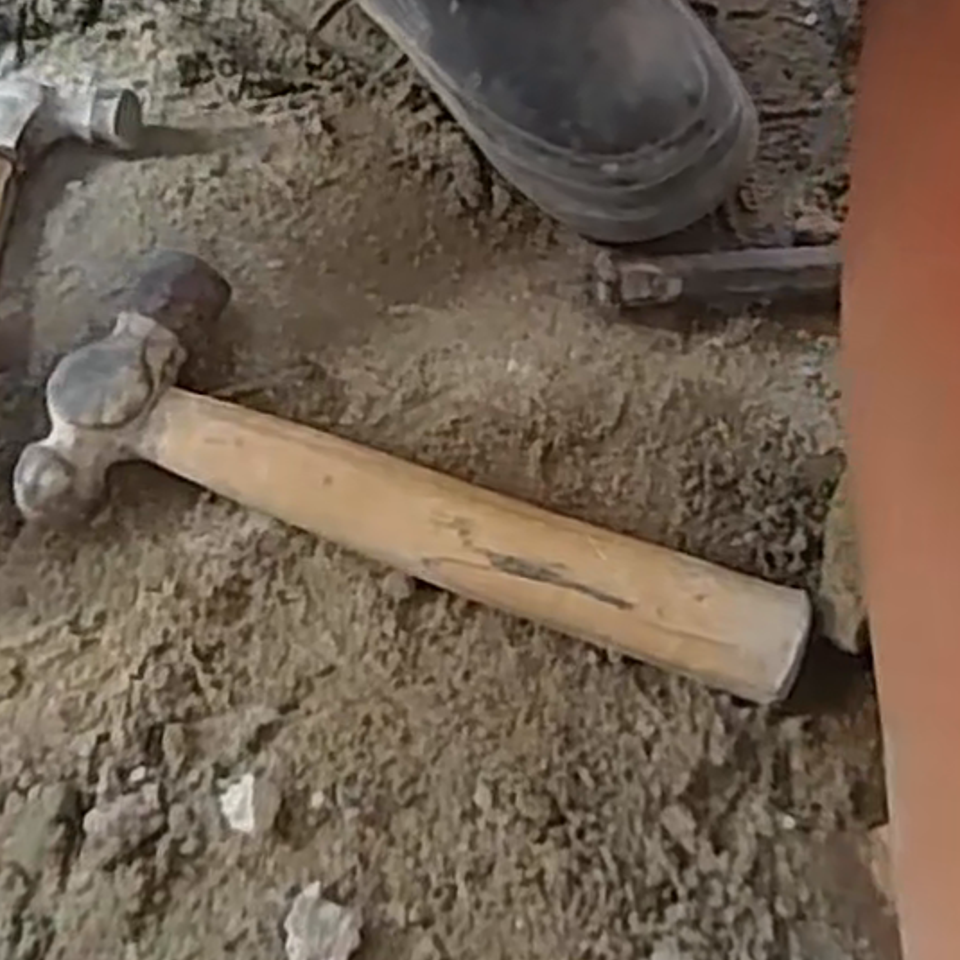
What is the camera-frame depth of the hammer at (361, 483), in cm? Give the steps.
Edge pixels: (44, 408), (807, 599)
Actual size across the line of sight ≈ 25.1 cm
Size in the image = √((807 - 44)² + (599 - 408)²) = 787 px
Focal length ≈ 1230 px
Depth = focal length · actual size / size in the image = 1230 · 25.1 / 787 = 39.2 cm
